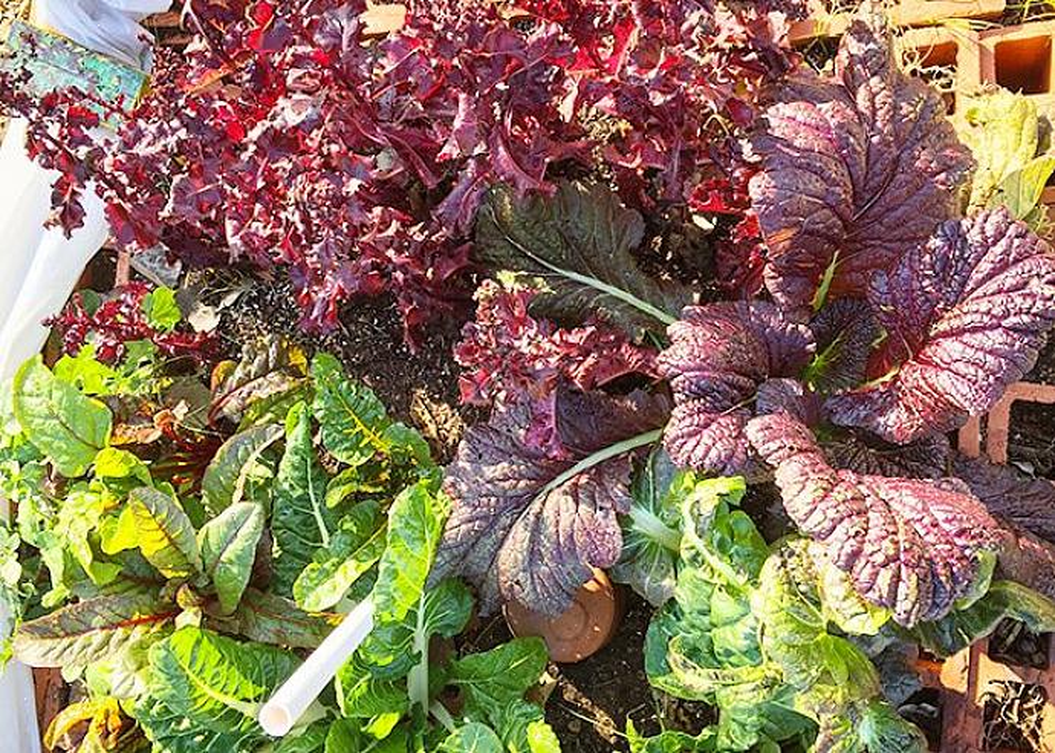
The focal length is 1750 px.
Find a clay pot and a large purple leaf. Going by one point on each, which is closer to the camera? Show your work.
Clay pot: at (574, 622), depth ≈ 170.5 cm
Large purple leaf: at (850, 172), depth ≈ 148.6 cm
Comparison: 148.6 < 170.5
Answer: large purple leaf
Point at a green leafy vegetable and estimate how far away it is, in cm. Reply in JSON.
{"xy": [577, 254], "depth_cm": 163.6}
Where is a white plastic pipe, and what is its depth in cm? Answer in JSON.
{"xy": [317, 672], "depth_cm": 147.3}
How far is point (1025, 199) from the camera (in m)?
1.551
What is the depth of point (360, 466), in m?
1.719
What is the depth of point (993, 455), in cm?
161.3
